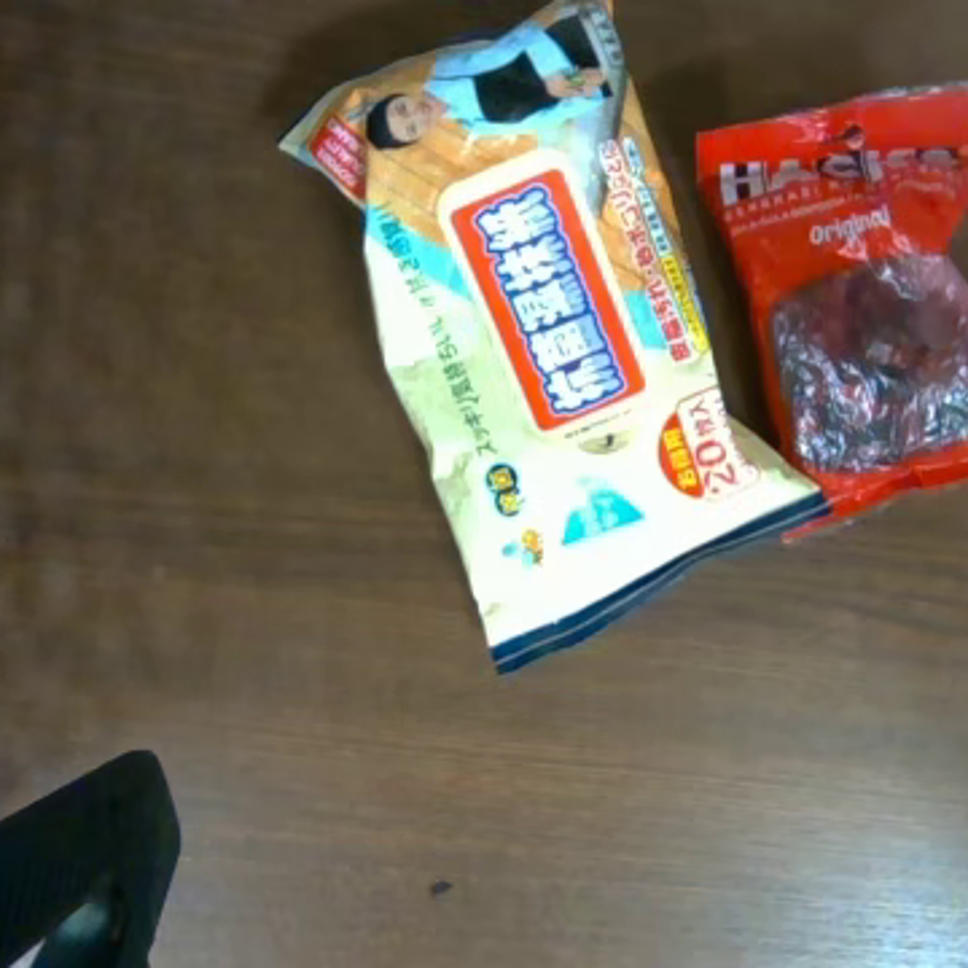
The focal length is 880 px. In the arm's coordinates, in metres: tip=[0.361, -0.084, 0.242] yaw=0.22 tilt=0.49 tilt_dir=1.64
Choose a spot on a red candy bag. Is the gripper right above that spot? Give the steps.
Red candy bag: at (842, 184)
Going straight down, the gripper lands at: (555, 594)
Offset right in the image ≈ 0.105 m
Offset up in the image ≈ 0.153 m
Image right, in the arm's axes = (cos(yaw), sin(yaw)) = (cos(0.22), sin(0.22)) = (0.976, 0.218)
Image up, in the arm's axes = (-sin(yaw), cos(yaw)) = (-0.218, 0.976)
Move = offset right × image right + offset up × image up = 0.105 × (0.976, 0.218) + 0.153 × (-0.218, 0.976) = (0.069, 0.172) m
New position = tip + move = (0.361, -0.084) + (0.069, 0.172) = (0.430, 0.088) m
Distance to move = √(0.069² + 0.172²) = 0.185 m
Lined up (within 0.02 m)? 0.185 ≥ 0.02, so no
